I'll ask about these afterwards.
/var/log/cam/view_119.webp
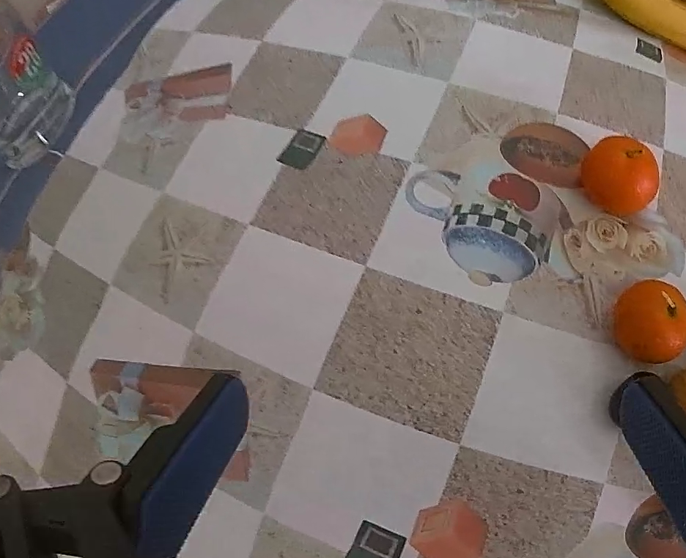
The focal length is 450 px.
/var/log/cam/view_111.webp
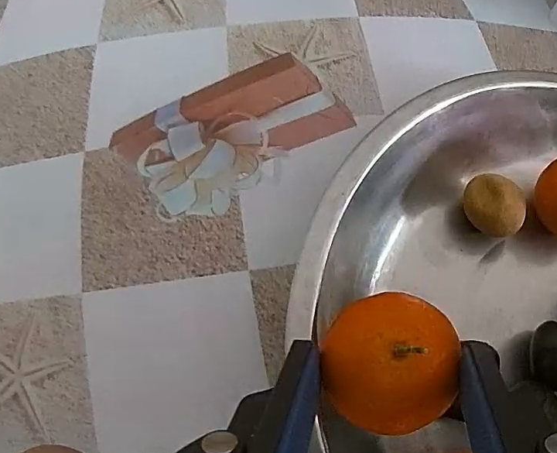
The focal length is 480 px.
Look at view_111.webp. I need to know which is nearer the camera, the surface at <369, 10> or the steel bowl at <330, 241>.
steel bowl at <330, 241>
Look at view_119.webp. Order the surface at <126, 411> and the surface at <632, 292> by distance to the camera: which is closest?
surface at <632, 292>
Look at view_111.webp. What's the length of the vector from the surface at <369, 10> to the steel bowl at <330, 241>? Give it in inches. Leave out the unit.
5.7
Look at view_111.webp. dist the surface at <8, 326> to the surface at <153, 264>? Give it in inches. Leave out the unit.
2.7
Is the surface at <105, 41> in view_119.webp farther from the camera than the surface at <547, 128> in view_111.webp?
Yes.
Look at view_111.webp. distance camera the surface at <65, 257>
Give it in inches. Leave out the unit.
7.0
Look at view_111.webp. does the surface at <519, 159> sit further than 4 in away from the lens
Yes.
